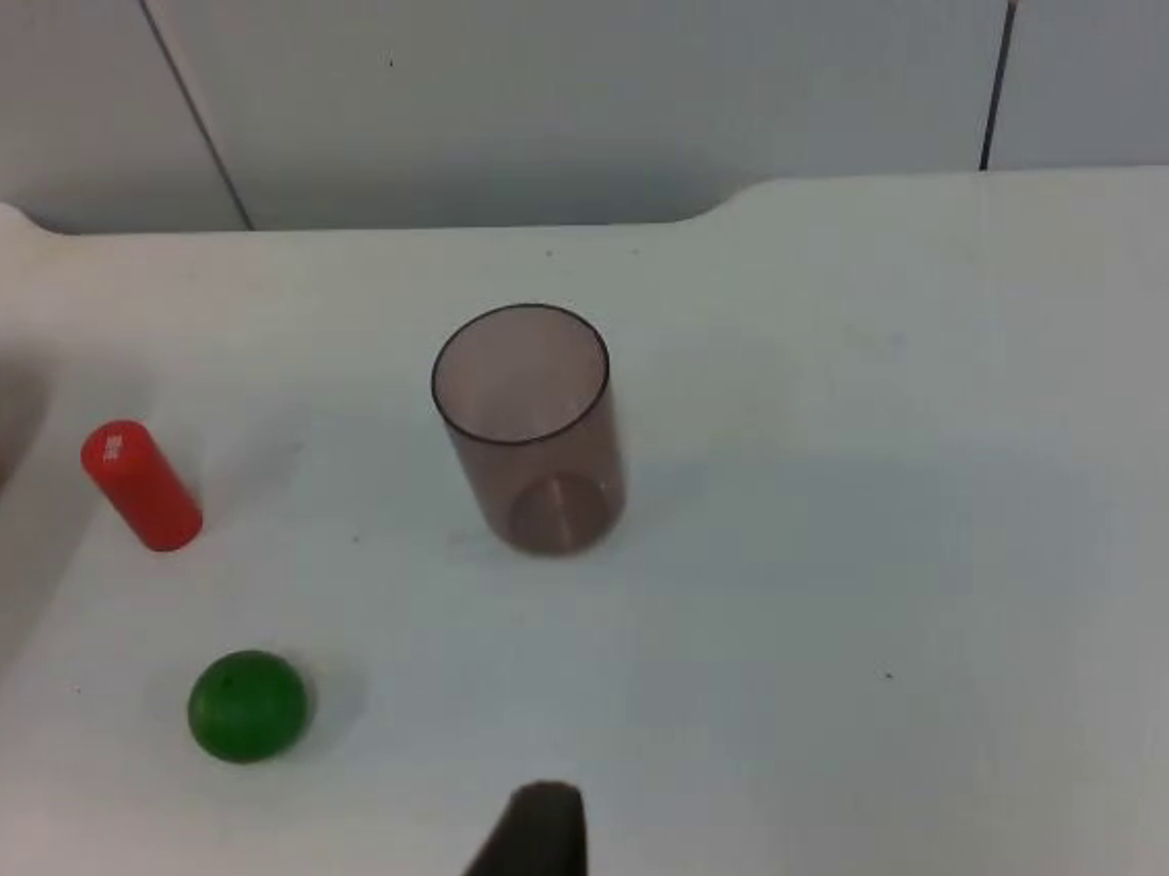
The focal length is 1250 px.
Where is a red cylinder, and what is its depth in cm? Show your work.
Location: (127, 463)
Opposite edges: (101, 428), (182, 546)
Apparent span = sqrt((182 - 101)^2 + (546 - 428)^2) = 143 px
Physical span: about 6.6 cm
Depth = focal length * physical span / apparent span = 1250 * 6.6 / 143 = 57.7 cm
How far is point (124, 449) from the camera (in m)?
0.529
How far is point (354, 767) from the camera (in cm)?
50.7
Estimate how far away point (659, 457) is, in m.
0.580
